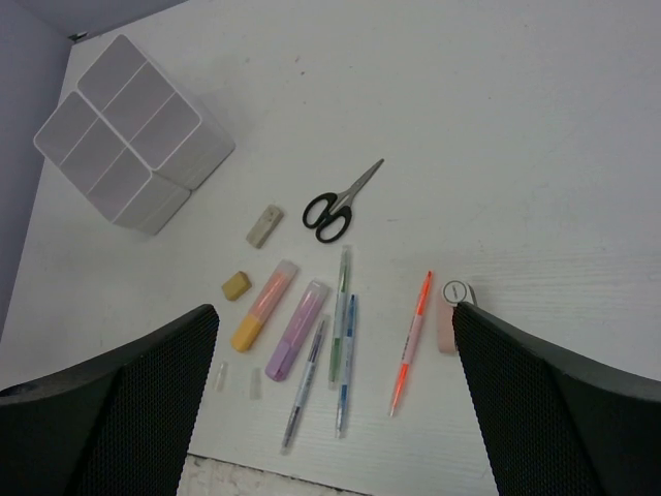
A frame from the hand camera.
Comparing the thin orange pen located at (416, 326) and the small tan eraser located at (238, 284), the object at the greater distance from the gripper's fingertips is the small tan eraser.
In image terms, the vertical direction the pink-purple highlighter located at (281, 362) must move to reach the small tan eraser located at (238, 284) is up.
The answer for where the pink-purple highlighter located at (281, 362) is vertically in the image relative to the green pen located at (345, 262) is down.
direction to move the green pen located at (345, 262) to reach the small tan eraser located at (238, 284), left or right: left
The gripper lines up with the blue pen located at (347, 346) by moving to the right.
